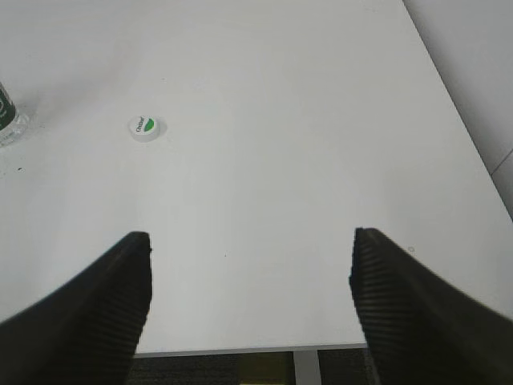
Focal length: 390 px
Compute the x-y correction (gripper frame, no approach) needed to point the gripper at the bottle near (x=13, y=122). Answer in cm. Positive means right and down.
-24.8, 4.6
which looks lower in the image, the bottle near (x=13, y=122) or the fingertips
the fingertips
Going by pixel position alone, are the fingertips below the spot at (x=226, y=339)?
no
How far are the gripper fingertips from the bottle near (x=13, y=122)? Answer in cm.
40.0
